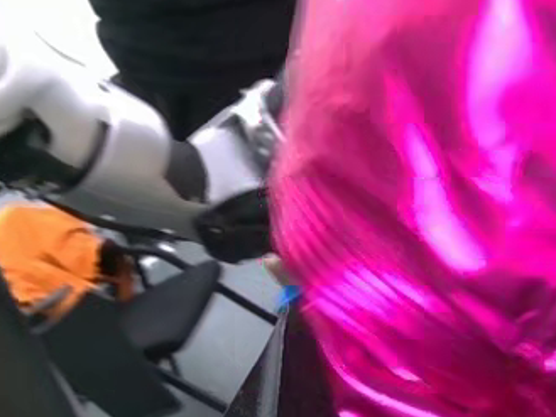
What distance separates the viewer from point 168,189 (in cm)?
35.8

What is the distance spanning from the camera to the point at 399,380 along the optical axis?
0.193 ft

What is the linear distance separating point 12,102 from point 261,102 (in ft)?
0.392

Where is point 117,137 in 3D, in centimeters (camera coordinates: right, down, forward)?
(-7.7, -3.4, 33.2)

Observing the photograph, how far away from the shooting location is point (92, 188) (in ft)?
1.085

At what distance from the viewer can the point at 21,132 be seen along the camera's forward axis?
0.968 feet

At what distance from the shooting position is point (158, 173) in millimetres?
352

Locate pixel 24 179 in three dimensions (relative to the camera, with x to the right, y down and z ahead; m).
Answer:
(-0.114, -0.013, 0.311)

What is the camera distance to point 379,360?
0.196ft

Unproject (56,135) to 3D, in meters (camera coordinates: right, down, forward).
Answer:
(-0.097, -0.032, 0.306)

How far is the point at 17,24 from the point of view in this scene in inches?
11.17

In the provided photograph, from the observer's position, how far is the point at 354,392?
0.061 metres

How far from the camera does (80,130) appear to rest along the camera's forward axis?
31.4 centimetres
